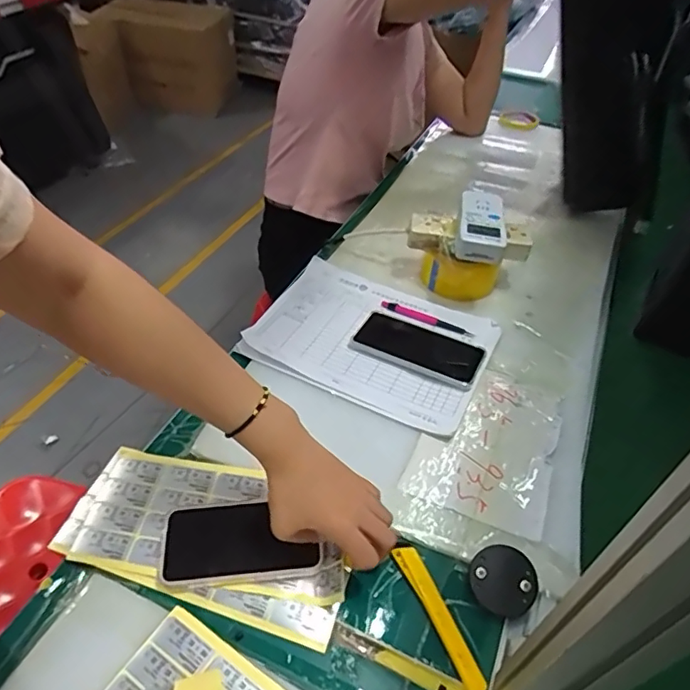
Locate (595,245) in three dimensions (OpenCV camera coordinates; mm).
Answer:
(407, -161, 891)

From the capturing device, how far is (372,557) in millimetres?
469

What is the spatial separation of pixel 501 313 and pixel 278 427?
0.444 m

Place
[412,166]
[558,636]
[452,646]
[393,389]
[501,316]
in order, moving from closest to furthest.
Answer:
[558,636] → [452,646] → [393,389] → [501,316] → [412,166]

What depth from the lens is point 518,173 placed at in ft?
3.521

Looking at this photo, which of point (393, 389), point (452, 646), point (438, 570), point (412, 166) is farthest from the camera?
point (412, 166)

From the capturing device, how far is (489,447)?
0.603 m

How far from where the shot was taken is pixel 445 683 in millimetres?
452

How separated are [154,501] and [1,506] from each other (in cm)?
45.9

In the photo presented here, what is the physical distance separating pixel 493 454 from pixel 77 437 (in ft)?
4.105

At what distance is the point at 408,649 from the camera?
0.469 metres

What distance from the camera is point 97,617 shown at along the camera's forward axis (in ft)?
1.543

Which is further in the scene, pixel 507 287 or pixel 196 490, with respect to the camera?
pixel 507 287

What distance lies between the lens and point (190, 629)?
0.468 metres

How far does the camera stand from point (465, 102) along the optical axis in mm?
1172

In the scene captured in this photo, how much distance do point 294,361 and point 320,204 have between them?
404mm

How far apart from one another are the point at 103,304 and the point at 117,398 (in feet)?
4.392

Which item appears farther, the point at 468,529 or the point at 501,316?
the point at 501,316

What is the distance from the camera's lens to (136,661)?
1.472 feet

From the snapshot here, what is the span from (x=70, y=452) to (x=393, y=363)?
3.667 feet

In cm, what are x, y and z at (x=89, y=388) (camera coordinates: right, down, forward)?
(-75.3, 12.7, 161.5)

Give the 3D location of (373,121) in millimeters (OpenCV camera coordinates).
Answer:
(50, -389, 957)
